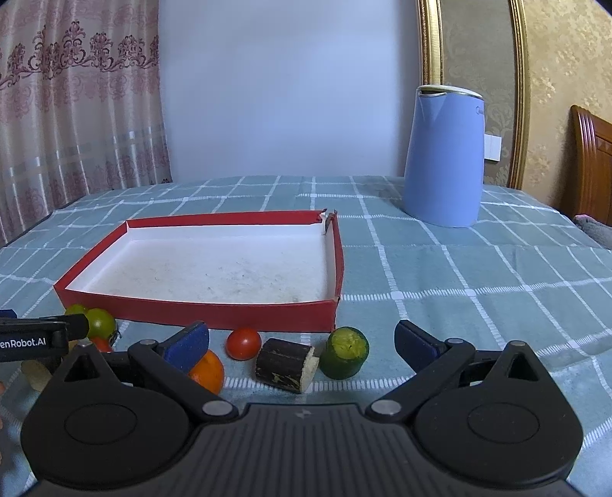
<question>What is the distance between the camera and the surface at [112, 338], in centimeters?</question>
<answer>21.2 centimeters</answer>
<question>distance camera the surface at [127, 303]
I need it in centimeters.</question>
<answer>22.5 centimeters</answer>
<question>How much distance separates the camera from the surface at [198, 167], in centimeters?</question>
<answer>129.7 centimeters</answer>
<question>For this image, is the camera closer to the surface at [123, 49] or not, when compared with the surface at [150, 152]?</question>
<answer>yes</answer>
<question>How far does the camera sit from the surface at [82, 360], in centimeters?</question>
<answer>6.4 centimeters</answer>
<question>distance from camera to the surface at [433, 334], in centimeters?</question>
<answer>22.6 centimeters</answer>
